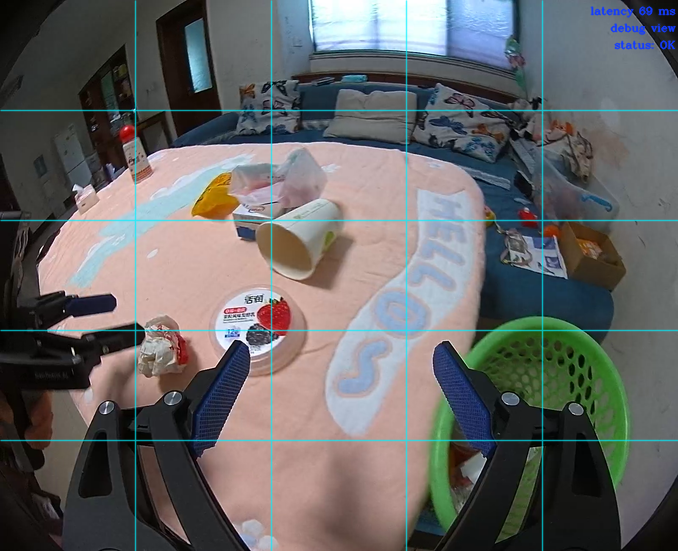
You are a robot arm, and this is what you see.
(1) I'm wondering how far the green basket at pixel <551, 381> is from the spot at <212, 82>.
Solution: ~302.6 centimetres
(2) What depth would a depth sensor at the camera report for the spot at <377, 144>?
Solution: ~148.4 centimetres
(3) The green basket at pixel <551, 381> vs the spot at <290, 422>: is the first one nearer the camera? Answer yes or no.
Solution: No
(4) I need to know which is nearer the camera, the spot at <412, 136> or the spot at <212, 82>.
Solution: The spot at <412, 136>
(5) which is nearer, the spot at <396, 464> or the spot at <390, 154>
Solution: The spot at <396, 464>
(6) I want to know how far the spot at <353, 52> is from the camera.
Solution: ~186.2 centimetres
